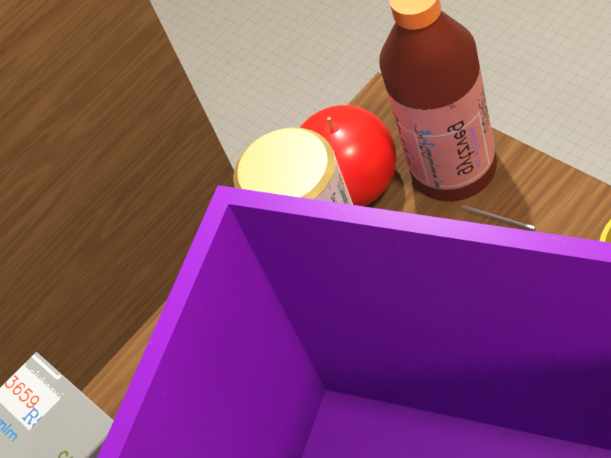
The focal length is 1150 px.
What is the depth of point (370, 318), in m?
0.643
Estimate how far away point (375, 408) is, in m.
0.741
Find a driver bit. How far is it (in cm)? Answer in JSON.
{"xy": [498, 217], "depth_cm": 79.9}
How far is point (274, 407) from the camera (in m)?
0.680
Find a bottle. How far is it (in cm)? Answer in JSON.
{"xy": [438, 101], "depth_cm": 72.9}
